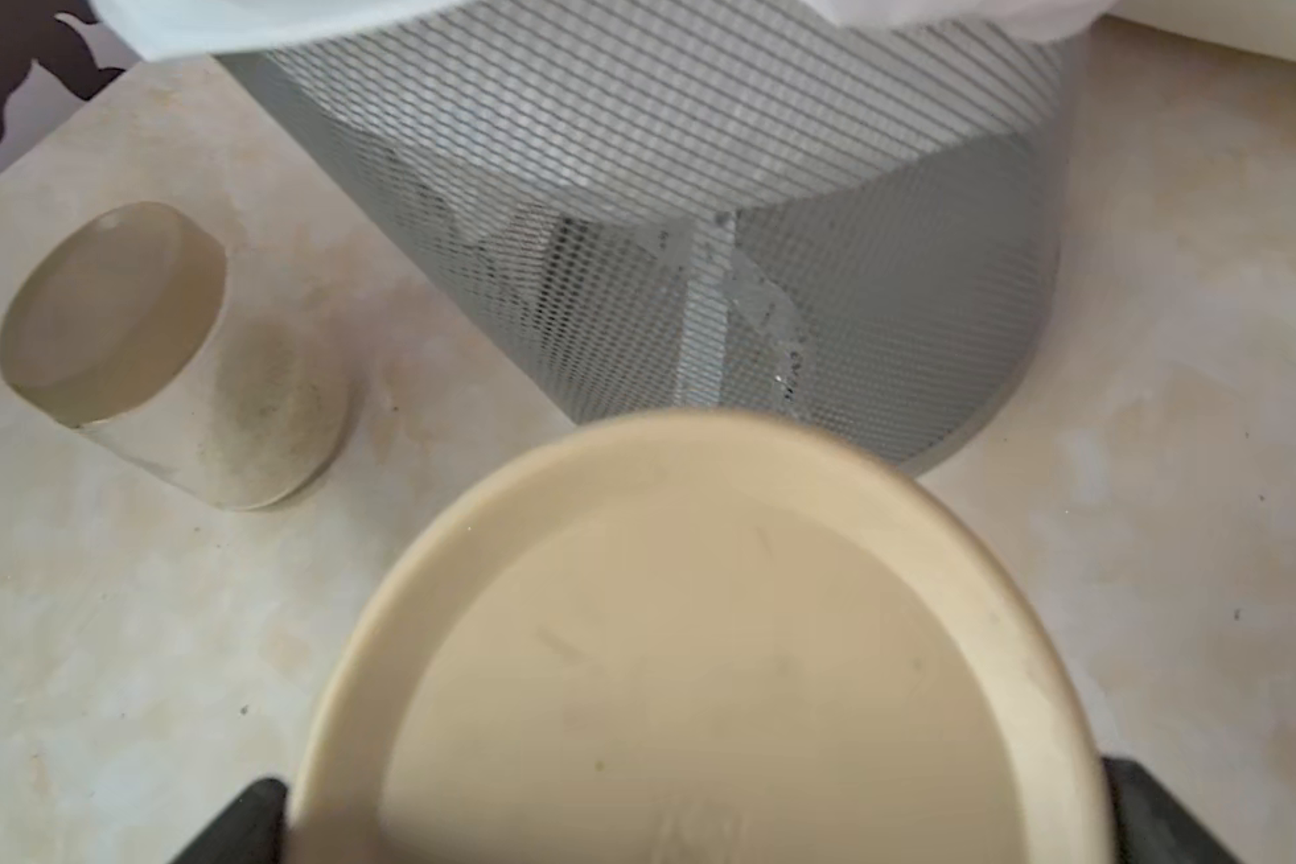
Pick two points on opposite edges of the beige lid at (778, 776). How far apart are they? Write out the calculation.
Real size ≈ 7.6 cm
Endpoints: (299, 776), (1102, 776)
Apparent size = 1102 - 299 = 803 px
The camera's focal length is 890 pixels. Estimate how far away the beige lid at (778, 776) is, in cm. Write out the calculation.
Distance from the camera = focal length * real size / apparent size = 890 * 7.6 / 803 = 8.4 cm
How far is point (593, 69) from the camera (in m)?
0.155
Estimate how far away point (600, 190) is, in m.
0.184
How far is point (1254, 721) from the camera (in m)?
0.253
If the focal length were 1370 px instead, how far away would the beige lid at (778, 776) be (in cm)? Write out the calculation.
Distance from the camera = focal length * real size / apparent size = 1370 * 7.6 / 803 = 13.0 cm
